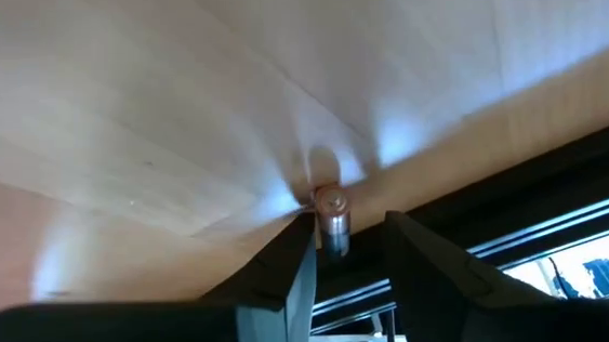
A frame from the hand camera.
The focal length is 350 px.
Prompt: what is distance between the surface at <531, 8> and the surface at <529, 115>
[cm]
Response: approx 3.7 cm

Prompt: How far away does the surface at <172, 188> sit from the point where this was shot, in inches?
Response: Somewhere near 3.6 in.

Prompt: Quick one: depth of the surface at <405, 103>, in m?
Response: Approximately 0.082 m.

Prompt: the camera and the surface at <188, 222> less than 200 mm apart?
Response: yes

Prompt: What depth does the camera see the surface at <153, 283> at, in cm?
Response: Depth: 13.8 cm.

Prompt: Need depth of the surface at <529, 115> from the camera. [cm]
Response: 9.4 cm, roughly.

